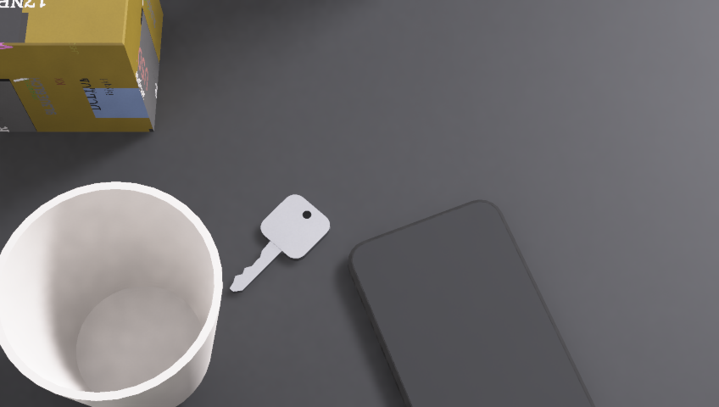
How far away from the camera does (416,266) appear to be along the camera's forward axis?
530mm

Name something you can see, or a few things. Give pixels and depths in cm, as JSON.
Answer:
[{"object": "key", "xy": [286, 236], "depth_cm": 54.1}]

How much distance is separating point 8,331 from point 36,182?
119 mm

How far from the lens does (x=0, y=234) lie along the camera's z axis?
54.6 cm

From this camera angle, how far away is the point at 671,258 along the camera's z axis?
1.770 ft

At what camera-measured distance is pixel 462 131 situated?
56.5 centimetres

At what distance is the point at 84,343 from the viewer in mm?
521

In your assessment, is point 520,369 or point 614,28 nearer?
point 520,369

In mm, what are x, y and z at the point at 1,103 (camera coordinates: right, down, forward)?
(-156, -44, 540)

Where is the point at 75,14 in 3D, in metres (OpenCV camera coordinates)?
(-0.115, -0.076, 0.500)

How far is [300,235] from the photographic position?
0.541m

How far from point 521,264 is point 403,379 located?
0.237 ft

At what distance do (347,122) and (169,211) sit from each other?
0.123 metres

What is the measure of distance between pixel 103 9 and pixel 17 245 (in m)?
0.105

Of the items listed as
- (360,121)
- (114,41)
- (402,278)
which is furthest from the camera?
(360,121)

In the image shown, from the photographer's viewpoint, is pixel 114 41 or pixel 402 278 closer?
pixel 114 41

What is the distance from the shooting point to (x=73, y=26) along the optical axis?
1.634ft

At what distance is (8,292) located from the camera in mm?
462
